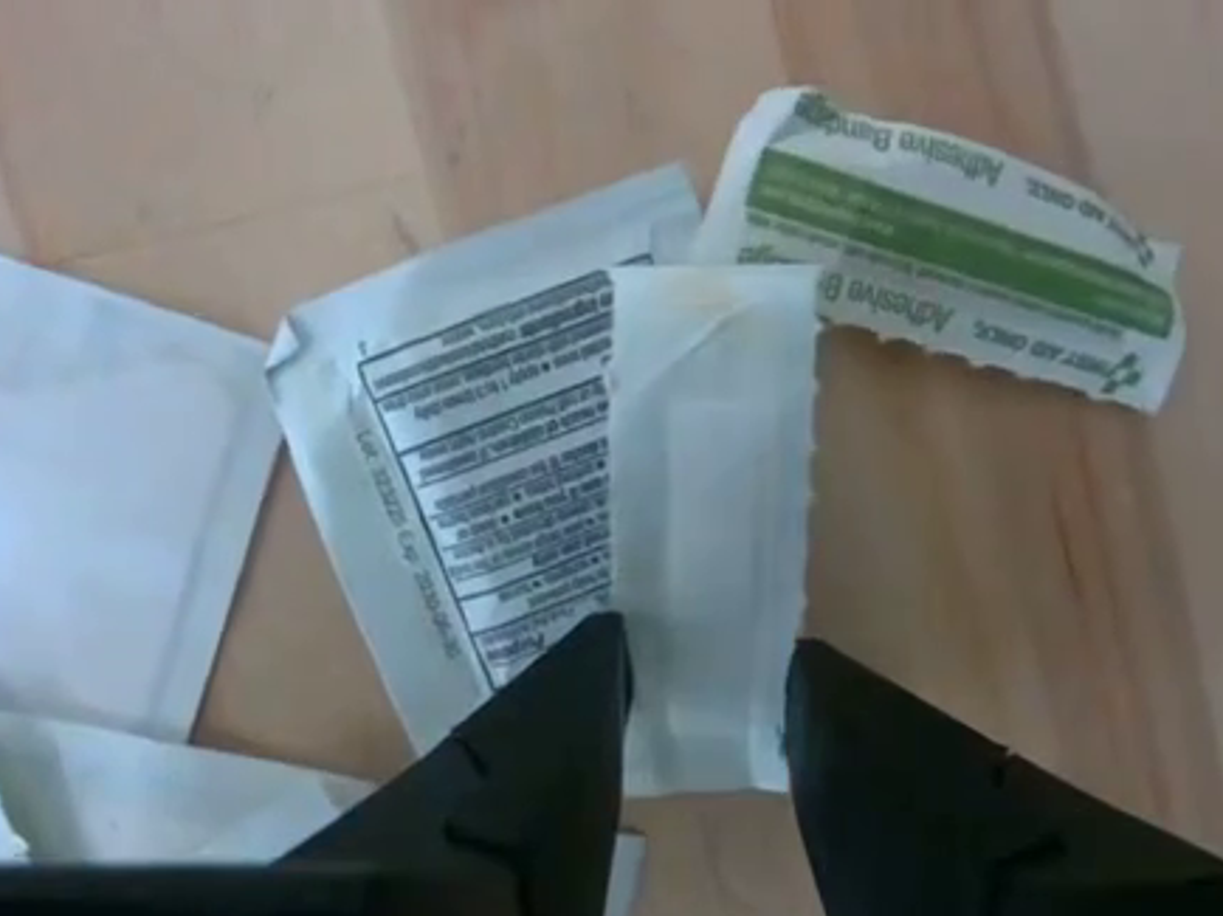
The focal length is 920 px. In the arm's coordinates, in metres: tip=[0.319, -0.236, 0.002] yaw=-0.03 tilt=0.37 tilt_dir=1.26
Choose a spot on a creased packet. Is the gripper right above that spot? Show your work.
Creased packet: at (984, 263)
Going straight down, the gripper lands at: (692, 674)
Gap right in the picture: about 0.028 m
Gap up in the picture: about 0.045 m
Picture right, in the arm's axes = (cos(yaw), sin(yaw)) = (cos(-0.03), sin(-0.03)) = (1.000, -0.030)
Picture up, in the arm's axes = (-sin(yaw), cos(yaw)) = (0.030, 1.000)
Move = gap right * picture right + gap up * picture up = 0.028 * (1.000, -0.030) + 0.045 * (0.030, 1.000) = (0.029, 0.044) m
Target = tip + move = (0.319, -0.236) + (0.029, 0.044) = (0.348, -0.192) m
Length of the move = sqrt(0.029^2 + 0.044^2) = 0.053 m
Lined up (within 0.02 m)? 0.053 >= 0.02, so no
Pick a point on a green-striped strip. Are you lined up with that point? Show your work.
Green-striped strip: at (804, 193)
Going straight down, the gripper lands at: (692, 674)
Gap right in the picture: about 0.007 m
Gap up in the picture: about 0.051 m
Picture right, in the arm's axes = (cos(yaw), sin(yaw)) = (cos(-0.03), sin(-0.03)) = (1.000, -0.030)
Picture up, in the arm's axes = (-sin(yaw), cos(yaw)) = (0.030, 1.000)
Move = gap right * picture right + gap up * picture up = 0.007 * (1.000, -0.030) + 0.051 * (0.030, 1.000) = (0.009, 0.051) m
Target = tip + move = (0.319, -0.236) + (0.009, 0.051) = (0.328, -0.185) m
Length of the move = sqrt(0.009^2 + 0.051^2) = 0.052 m
Lined up (within 0.02 m)? 0.052 >= 0.02, so no
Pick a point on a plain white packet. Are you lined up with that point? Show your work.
Plain white packet: at (708, 426)
Going straight down, the gripper lands at: (692, 674)
Gap right in the picture: about -0.002 m
Gap up in the picture: about 0.028 m
Picture right, in the arm's axes = (cos(yaw), sin(yaw)) = (cos(-0.03), sin(-0.03)) = (1.000, -0.030)
Picture up, in the arm's axes = (-sin(yaw), cos(yaw)) = (0.030, 1.000)
Move = gap right * picture right + gap up * picture up = -0.002 * (1.000, -0.030) + 0.028 * (0.030, 1.000) = (-0.001, 0.028) m
Target = tip + move = (0.319, -0.236) + (-0.001, 0.028) = (0.318, -0.208) m
Length of the move = sqrt((-0.001)^2 + 0.028^2) = 0.028 m
Lined up (within 0.02 m)? 0.028 >= 0.02, so no
